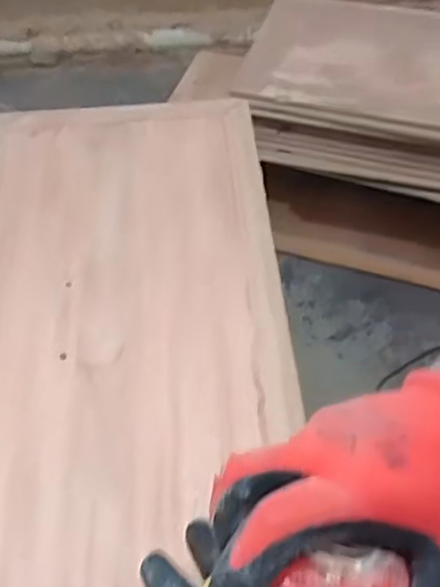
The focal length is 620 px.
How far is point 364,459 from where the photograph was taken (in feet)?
0.903

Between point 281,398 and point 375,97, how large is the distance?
0.896 metres

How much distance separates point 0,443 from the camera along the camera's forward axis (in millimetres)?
601

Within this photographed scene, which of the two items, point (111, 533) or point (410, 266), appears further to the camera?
point (410, 266)

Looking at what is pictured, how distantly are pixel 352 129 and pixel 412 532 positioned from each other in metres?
1.105

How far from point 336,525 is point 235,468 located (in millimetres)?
55

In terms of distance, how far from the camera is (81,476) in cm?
60.1

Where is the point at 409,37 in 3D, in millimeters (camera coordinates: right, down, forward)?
(403, -547, 1363)

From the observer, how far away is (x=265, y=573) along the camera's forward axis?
0.253 metres

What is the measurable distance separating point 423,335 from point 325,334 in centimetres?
23.8

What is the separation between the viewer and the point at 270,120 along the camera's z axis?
1.295 m

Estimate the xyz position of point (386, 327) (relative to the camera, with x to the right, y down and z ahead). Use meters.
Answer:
(0.406, 0.085, 1.562)

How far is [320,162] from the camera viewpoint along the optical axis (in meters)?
1.347

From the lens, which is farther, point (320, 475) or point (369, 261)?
point (369, 261)

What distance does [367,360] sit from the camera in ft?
4.956

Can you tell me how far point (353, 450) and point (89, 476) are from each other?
0.389m

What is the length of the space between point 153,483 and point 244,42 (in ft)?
6.012

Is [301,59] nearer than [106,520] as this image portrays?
No

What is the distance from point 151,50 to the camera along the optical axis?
216.1 cm

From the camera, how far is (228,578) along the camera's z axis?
0.844ft

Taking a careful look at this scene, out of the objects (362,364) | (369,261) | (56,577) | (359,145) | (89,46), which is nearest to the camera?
(56,577)

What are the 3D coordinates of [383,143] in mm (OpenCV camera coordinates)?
(324, -300, 1268)

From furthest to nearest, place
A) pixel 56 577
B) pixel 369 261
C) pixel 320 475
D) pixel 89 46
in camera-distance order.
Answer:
1. pixel 89 46
2. pixel 369 261
3. pixel 56 577
4. pixel 320 475
